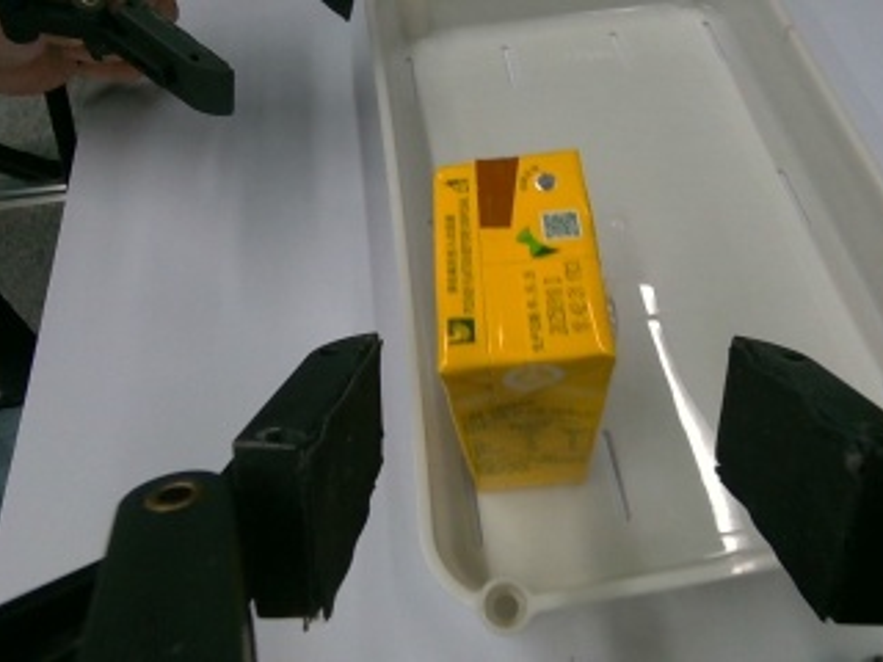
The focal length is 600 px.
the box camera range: 14.0 centimetres
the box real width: 4.0 centimetres
